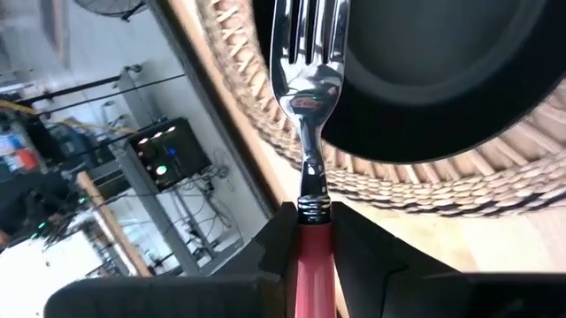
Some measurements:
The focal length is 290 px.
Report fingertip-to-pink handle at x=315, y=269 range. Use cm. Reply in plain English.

roughly 2.3 cm

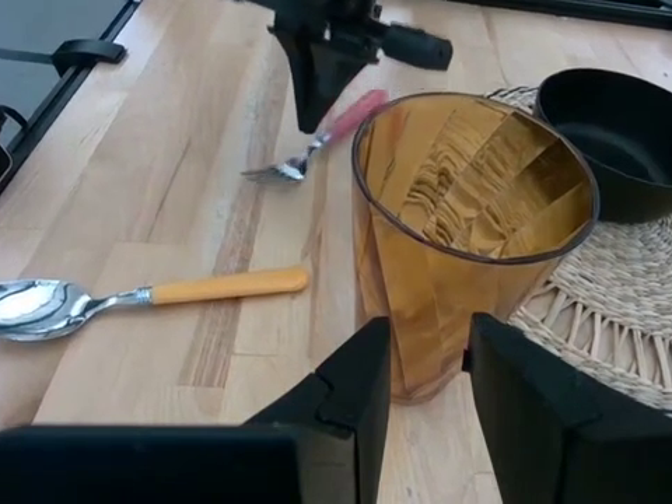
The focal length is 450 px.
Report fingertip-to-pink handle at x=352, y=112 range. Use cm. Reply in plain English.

roughly 36.0 cm

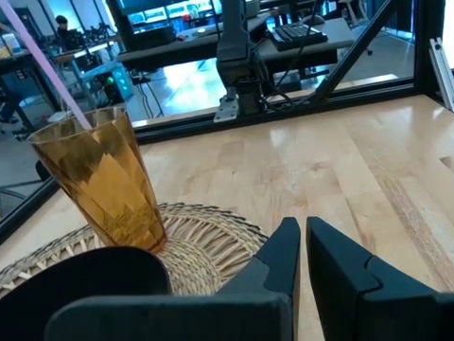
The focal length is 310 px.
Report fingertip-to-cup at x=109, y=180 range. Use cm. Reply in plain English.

roughly 24.8 cm

